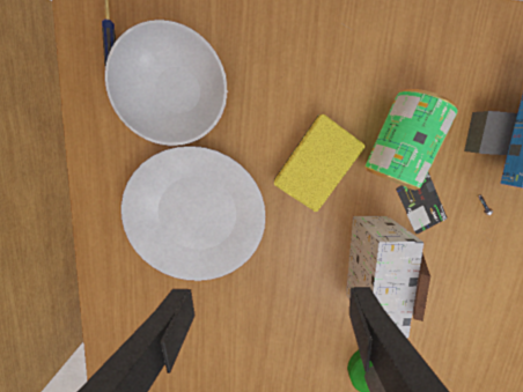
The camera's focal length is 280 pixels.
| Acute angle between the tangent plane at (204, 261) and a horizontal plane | 22° |
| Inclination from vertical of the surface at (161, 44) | 51° |
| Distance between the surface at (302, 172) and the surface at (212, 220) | 147 mm |
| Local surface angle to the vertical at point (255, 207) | 68° |
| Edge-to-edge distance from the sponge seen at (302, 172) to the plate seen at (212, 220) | 23 mm |
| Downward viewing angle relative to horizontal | 76° |
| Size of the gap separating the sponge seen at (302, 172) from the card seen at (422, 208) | 85 mm |
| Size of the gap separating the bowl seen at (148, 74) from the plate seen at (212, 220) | 10 mm |
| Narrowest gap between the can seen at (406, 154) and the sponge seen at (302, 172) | 11 mm |
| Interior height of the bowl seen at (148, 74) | 42 mm |
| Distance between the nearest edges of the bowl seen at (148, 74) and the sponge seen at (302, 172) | 102 mm |
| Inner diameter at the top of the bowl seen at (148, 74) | 128 mm |
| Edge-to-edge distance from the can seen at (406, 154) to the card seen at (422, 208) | 16 mm |
